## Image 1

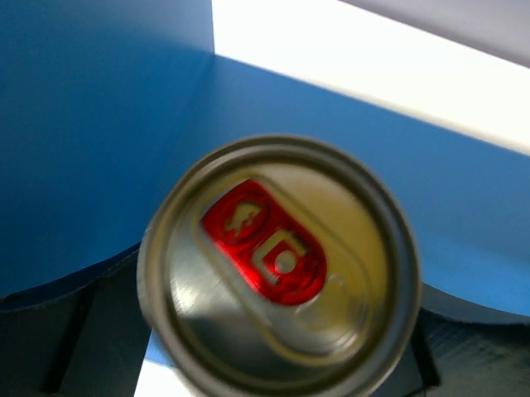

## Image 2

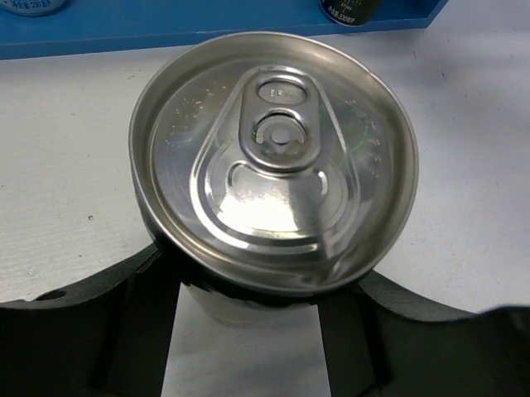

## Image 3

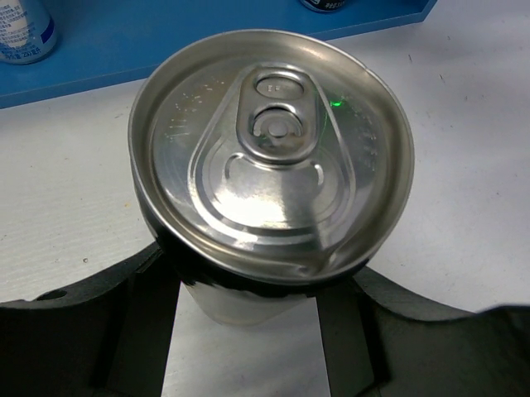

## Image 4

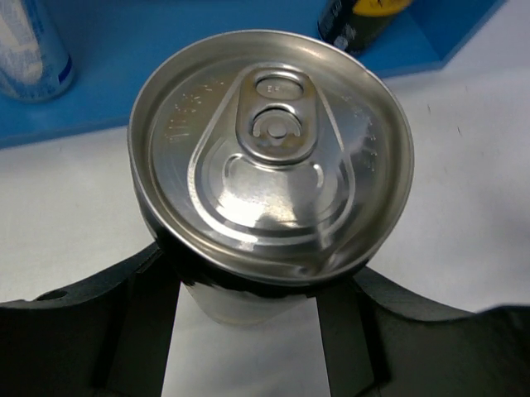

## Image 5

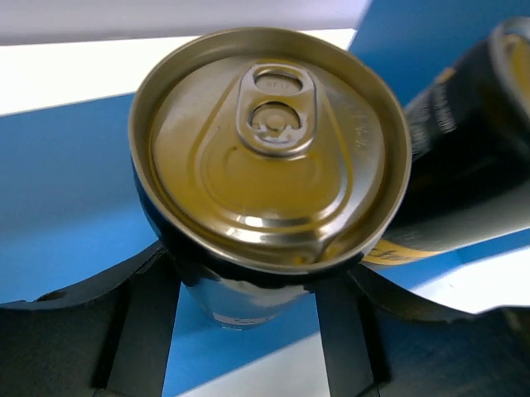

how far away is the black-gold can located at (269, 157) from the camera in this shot About 83 mm
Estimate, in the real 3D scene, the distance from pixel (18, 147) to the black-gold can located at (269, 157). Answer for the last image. About 197 mm
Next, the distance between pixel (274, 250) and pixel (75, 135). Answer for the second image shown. About 187 mm
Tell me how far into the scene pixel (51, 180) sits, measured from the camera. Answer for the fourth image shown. About 217 mm
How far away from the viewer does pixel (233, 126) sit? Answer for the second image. About 86 mm
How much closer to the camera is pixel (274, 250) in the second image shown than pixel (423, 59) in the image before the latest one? 244 mm
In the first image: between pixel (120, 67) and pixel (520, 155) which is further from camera Pixel (520, 155)
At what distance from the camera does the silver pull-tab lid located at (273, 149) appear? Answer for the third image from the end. About 84 mm
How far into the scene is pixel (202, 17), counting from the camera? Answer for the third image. About 281 mm
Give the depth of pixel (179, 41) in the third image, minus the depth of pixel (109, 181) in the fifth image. 65 mm
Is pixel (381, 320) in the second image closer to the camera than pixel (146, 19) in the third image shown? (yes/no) Yes
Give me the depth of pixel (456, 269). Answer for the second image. About 236 mm
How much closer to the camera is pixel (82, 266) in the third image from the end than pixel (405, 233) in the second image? 37 mm
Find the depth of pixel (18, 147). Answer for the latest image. About 202 mm
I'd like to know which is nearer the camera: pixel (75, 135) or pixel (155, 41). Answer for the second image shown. Pixel (75, 135)
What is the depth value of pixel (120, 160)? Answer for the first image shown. About 131 mm
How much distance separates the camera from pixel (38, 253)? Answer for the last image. About 180 mm
